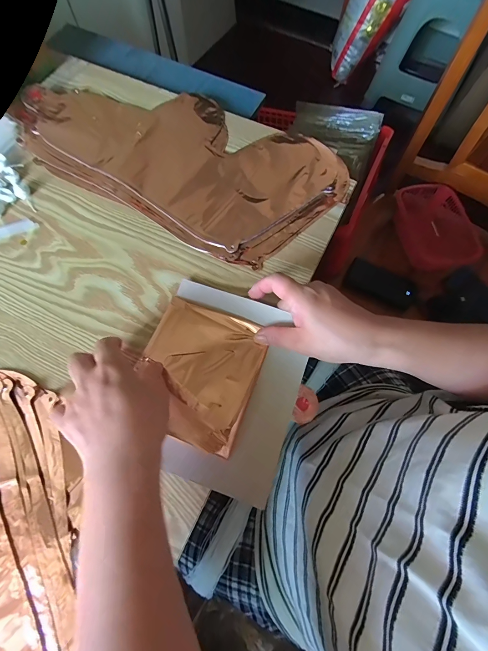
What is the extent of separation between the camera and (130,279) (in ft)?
1.220

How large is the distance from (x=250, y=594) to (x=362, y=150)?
0.864 metres

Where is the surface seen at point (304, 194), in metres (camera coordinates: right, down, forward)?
(0.079, -0.172, 0.405)

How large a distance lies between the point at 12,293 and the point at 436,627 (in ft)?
1.552

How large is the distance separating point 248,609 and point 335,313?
1.376 ft

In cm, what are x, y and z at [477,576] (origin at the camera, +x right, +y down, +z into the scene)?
(12.3, 13.2, 16.5)

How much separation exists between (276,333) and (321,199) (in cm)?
20.5

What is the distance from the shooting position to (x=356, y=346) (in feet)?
0.915

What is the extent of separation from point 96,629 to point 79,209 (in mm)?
422

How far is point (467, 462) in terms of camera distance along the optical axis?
0.210m

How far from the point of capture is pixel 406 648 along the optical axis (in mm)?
170

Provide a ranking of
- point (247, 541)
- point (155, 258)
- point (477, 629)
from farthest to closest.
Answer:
1. point (247, 541)
2. point (155, 258)
3. point (477, 629)

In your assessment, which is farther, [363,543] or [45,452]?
[45,452]

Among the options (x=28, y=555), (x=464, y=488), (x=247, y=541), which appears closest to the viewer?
(x=464, y=488)

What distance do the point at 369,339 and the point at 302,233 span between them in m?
0.176

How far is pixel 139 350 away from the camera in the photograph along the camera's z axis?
1.124ft

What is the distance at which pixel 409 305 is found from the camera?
707 millimetres

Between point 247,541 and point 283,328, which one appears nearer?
point 283,328

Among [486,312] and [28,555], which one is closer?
[28,555]

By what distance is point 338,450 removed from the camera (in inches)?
13.45

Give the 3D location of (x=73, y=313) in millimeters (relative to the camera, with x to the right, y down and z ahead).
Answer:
(-198, -14, 359)

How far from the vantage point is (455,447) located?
22.9cm

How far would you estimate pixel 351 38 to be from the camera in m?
1.547
